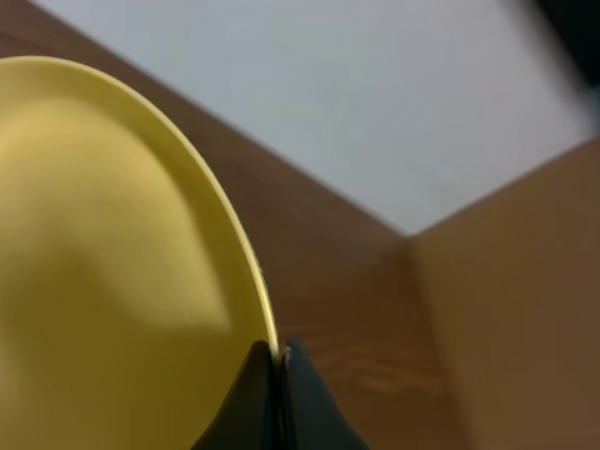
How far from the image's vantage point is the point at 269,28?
19.86 inches

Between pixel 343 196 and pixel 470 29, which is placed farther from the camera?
pixel 343 196

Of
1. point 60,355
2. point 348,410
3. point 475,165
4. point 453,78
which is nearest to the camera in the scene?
point 60,355

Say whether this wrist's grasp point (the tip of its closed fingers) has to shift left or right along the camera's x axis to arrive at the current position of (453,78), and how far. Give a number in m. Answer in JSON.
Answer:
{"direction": "right", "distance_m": 0.227}

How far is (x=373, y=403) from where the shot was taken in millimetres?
527

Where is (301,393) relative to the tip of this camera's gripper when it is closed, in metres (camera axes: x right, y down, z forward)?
(0.008, -0.006, -0.027)

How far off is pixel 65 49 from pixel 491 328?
757mm

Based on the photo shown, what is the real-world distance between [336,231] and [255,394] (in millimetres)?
623

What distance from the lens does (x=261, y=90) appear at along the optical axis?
0.574m

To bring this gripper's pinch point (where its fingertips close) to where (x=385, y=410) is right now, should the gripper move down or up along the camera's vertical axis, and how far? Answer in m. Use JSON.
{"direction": "down", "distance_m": 0.208}

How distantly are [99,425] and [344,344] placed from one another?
45.0 cm

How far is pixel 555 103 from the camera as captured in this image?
66.0 cm

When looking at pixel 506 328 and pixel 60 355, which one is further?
pixel 506 328

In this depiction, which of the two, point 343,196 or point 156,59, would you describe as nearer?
point 156,59

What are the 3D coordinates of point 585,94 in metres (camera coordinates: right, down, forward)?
(0.436, -0.201, 0.655)

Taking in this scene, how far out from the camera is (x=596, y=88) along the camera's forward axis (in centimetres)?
64.7

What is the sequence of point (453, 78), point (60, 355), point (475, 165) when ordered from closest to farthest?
point (60, 355) → point (453, 78) → point (475, 165)

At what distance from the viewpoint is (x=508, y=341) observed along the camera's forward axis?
69.5 centimetres

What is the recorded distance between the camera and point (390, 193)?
785 mm

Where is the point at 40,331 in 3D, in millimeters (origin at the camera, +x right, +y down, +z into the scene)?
(-86, 36, 127)

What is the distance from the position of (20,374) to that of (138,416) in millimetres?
47

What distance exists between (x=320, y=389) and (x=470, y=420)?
0.739 m

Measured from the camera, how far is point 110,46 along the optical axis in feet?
1.616

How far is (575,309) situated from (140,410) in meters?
0.707

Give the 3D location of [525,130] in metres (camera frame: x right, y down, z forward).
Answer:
(0.371, -0.156, 0.699)

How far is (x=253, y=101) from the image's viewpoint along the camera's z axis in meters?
0.587

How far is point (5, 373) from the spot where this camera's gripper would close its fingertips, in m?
0.099
